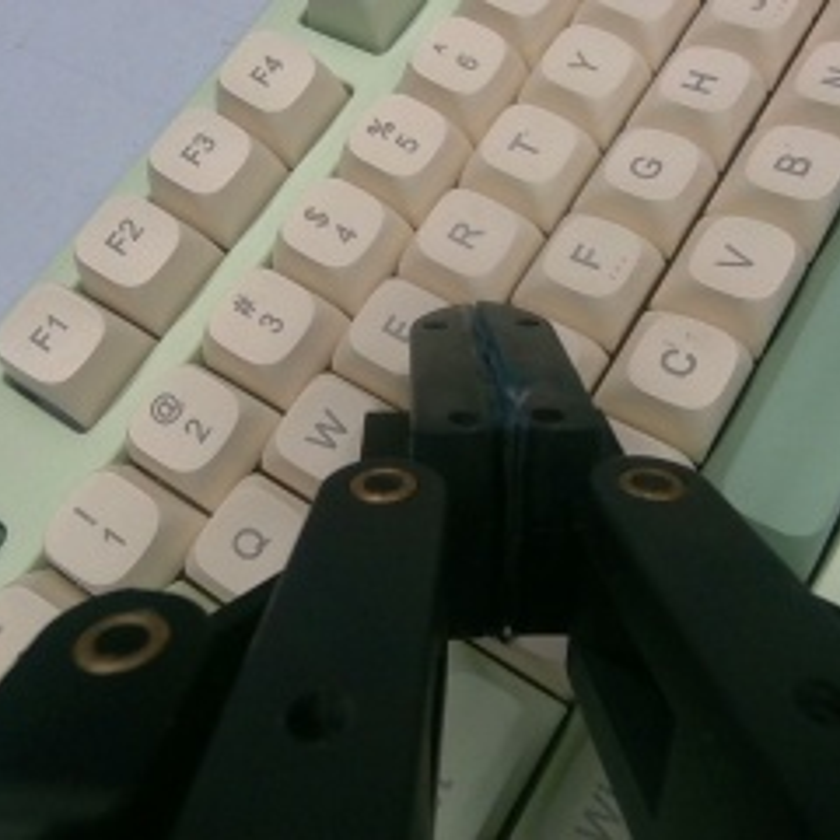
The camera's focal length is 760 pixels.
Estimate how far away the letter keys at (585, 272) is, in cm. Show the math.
Real size ≈ 1.6 cm
Opposite edges: (545, 249), (638, 304)
Size in the image = √((638 - 545)² + (304 - 249)²) = 108 px
Depth = focal length · real size / size in the image = 760 · 1.6 / 108 = 11.3 cm
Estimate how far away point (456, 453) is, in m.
0.082
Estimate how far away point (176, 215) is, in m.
0.127
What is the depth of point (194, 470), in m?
0.107
